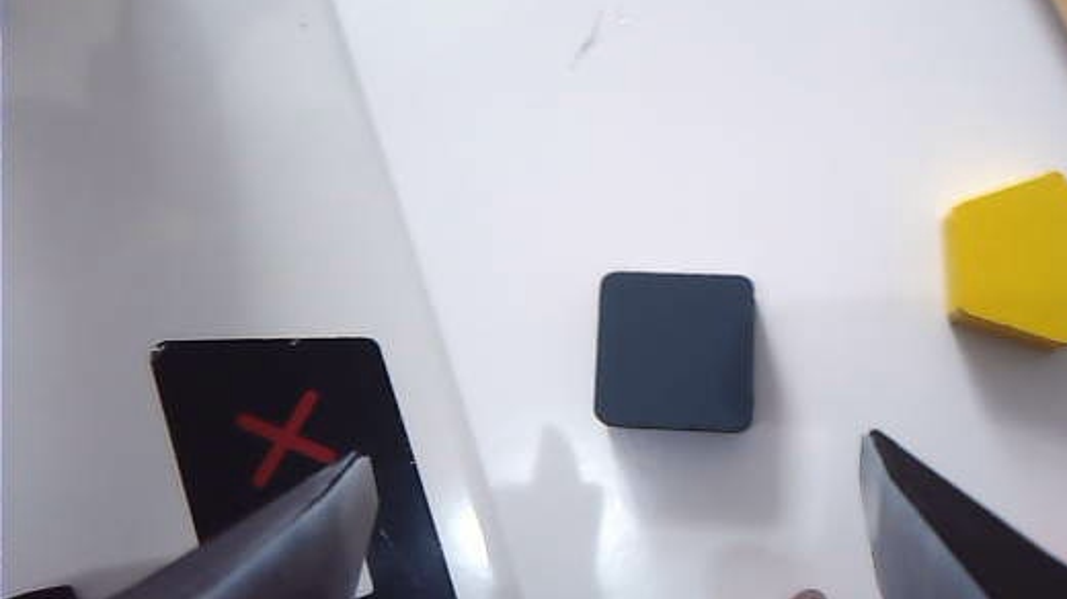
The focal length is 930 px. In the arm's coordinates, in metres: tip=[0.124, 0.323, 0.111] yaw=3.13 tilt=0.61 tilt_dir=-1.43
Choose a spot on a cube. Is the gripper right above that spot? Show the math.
Cube: at (672, 331)
Where the gripper would land: (646, 469)
Error right in the image ~ 0.004 m
Error up in the image ~ 0.029 m
Image right, in the arm's axes = (cos(yaw), sin(yaw)) = (cos(3.13), sin(3.13)) = (-1.000, 0.012)
Image up, in the arm's axes = (-sin(yaw), cos(yaw)) = (-0.012, -1.000)
Move = error right * image right + error up * image up = 0.004 * (-1.000, 0.012) + 0.029 * (-0.012, -1.000) = (-0.004, -0.029) m
Target = tip + move = (0.124, 0.323) + (-0.004, -0.029) = (0.120, 0.294) m
Distance to move = sqrt((-0.004)**2 + (-0.029)**2) = 0.029 m
Lined up (within 0.02 m)? 0.029 >= 0.02, so no
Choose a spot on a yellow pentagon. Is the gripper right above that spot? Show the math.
Yellow pentagon: at (1037, 259)
Where the gripper would land: (646, 469)
Error right in the image ~ 0.075 m
Error up in the image ~ 0.047 m
Image right, in the arm's axes = (cos(yaw), sin(yaw)) = (cos(3.13), sin(3.13)) = (-1.000, 0.012)
Image up, in the arm's axes = (-sin(yaw), cos(yaw)) = (-0.012, -1.000)
Move = error right * image right + error up * image up = 0.075 * (-1.000, 0.012) + 0.047 * (-0.012, -1.000) = (-0.076, -0.046) m
Target = tip + move = (0.124, 0.323) + (-0.076, -0.046) = (0.048, 0.277) m
Distance to move = sqrt((-0.076)**2 + (-0.046)**2) = 0.089 m
Lined up (within 0.02 m)? 0.089 >= 0.02, so no
